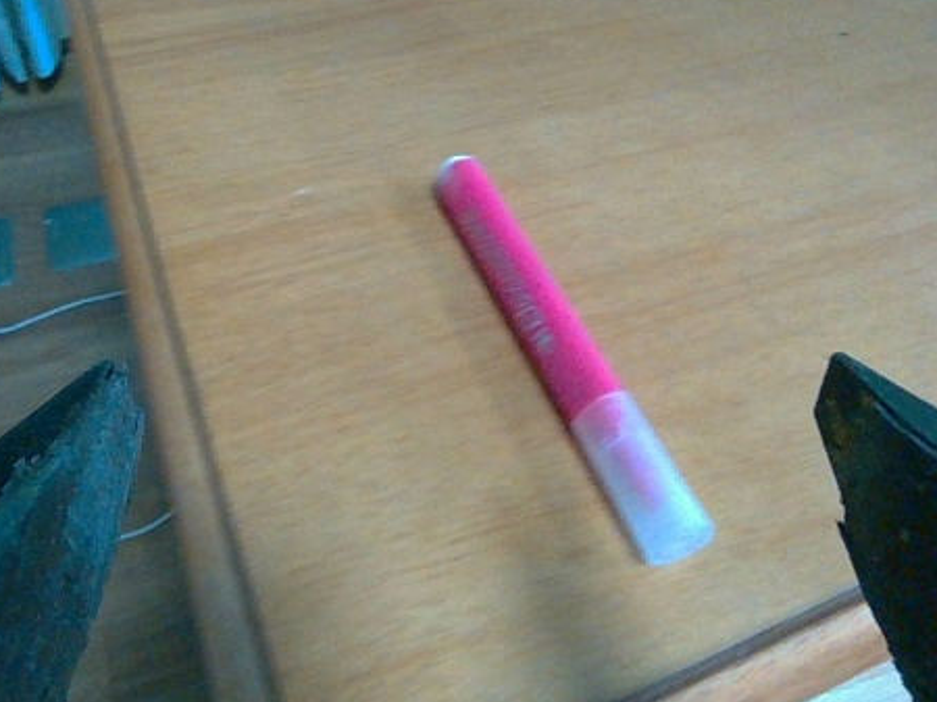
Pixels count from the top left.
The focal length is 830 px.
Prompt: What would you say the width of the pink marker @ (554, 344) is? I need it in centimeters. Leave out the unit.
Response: 1.6

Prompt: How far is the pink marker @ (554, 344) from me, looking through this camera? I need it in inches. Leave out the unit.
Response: 8.3

